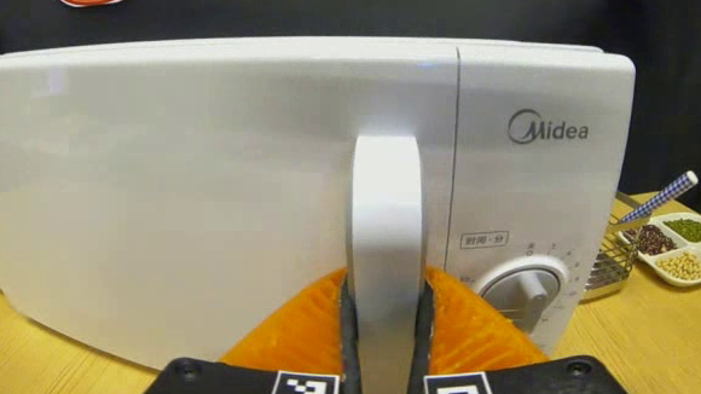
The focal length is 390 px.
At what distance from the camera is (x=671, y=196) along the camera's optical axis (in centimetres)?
22.3

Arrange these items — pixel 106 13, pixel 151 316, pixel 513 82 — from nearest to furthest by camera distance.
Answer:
1. pixel 513 82
2. pixel 151 316
3. pixel 106 13

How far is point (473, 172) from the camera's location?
0.118 m

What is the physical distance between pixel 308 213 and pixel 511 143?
0.232ft

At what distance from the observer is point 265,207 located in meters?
0.129

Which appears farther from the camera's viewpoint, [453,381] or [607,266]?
[607,266]

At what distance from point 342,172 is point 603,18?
0.621 metres

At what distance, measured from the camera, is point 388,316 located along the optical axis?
11.7 cm

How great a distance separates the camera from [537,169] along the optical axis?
0.379 ft

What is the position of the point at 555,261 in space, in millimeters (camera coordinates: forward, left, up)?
(132, -76, -32)

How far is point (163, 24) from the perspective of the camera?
1.655ft

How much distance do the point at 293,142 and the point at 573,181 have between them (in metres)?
0.095

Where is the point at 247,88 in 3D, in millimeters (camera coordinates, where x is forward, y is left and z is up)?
(110, 32, 36)

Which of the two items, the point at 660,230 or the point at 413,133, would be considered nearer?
the point at 413,133

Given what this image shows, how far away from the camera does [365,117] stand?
0.112 meters

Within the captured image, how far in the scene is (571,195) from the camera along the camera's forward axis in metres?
0.120

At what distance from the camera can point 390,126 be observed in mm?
112

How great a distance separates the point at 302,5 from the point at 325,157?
48.0 centimetres

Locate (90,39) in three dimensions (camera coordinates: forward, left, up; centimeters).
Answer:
(51.3, 47.1, 27.2)

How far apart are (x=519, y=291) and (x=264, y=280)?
96 mm

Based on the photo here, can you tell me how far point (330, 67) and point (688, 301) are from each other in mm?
388

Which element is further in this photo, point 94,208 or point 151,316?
point 151,316

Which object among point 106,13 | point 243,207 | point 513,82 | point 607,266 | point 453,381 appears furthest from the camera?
point 106,13
